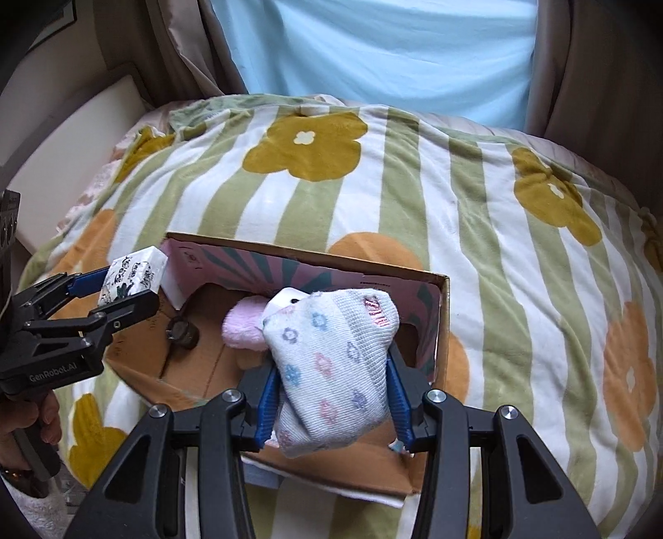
distance camera the surface at (247, 468)
(Unit: centimetres) Digits only. 19.5
For this image, determine the depth of the surface at (169, 153). (Unit: centimetres) Digits only. 43.5
Not the pixel distance, the real one: how far is the surface at (537, 383) from the surface at (169, 153)? (Unit: centimetres) Digits only. 77.1
The surface at (251, 183) farther than the surface at (192, 420) by? (Unit: centimetres) Digits only. 34.2
Estimate the distance between the camera and the surface at (170, 238). (Unit: centimetres) Digits only. 26.2
distance from camera to the surface at (537, 383)? (Unit: centimetres) Digits only. 20.9
